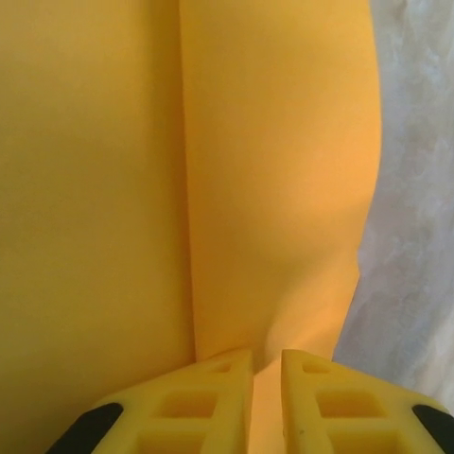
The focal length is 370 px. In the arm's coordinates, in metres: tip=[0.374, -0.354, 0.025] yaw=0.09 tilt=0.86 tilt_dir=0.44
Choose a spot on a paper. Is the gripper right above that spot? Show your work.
Paper: pixel (270, 189)
Going straight down, the gripper lands at: (256, 361)
Error right in the image ≈ 0.005 m
Error up in the image ≈ 0.044 m
Image right, in the arm's axes = (cos(yaw), sin(yaw)) = (cos(0.09), sin(0.09)) = (0.996, 0.090)
Image up, in the arm's axes = (-sin(yaw), cos(yaw)) = (-0.090, 0.996)
Move = error right * image right + error up * image up = 0.005 * (0.996, 0.090) + 0.044 * (-0.090, 0.996) = (0.001, 0.044) m
Target = tip + move = (0.374, -0.354) + (0.001, 0.044) = (0.375, -0.310) m
Length of the move = sqrt(0.001^2 + 0.044^2) = 0.044 m
Lined up (within 0.02 m)? 0.044 >= 0.02, so no
